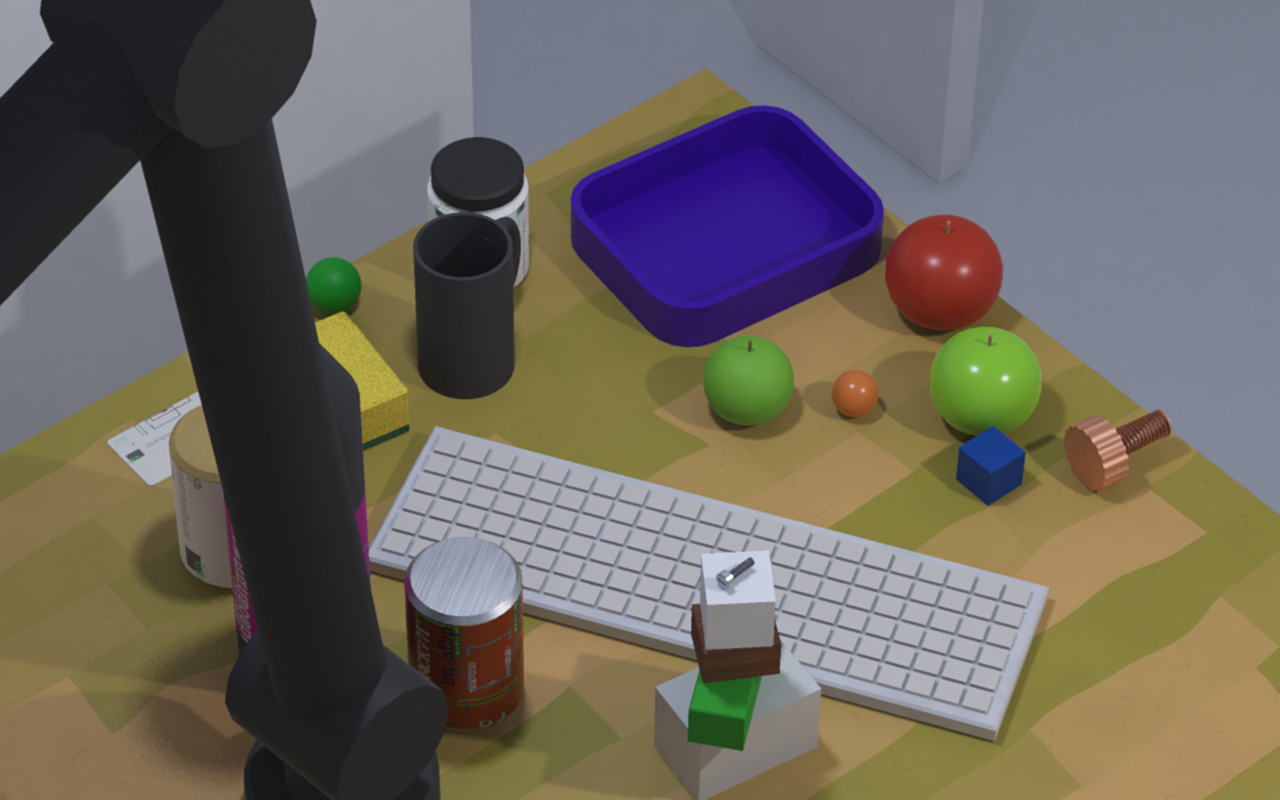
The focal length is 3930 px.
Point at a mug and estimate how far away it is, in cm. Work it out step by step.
Location: (466, 303)
Opposite edges: (467, 212), (467, 398)
Span in pixels = 398 - 212 = 186 px
Physical span ≈ 13.0 cm
Distance from the camera = focal length · physical span / span in pixels = 3930 · 13.0 / 186 = 274.7 cm
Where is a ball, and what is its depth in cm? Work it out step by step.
Location: (333, 285)
Opposite edges: (328, 257), (340, 311)
Span in pixels = √((340 - 328)² + (311 - 257)²) = 55 px
Physical span ≈ 3.9 cm
Distance from the camera = focal length · physical span / span in pixels = 3930 · 3.9 / 55 = 278.7 cm
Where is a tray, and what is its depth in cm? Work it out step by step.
Location: (725, 225)
Opposite edges: (601, 281), (850, 167)
Span in pixels = √((850 - 601)² + (281 - 167)²) = 274 px
Physical span ≈ 20.2 cm
Distance from the camera = focal length · physical span / span in pixels = 3930 · 20.2 / 274 = 289.7 cm
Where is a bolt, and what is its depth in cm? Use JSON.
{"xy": [730, 575], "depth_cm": 237.6}
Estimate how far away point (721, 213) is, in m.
2.847
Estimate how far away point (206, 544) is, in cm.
256.0
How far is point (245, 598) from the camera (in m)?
2.473
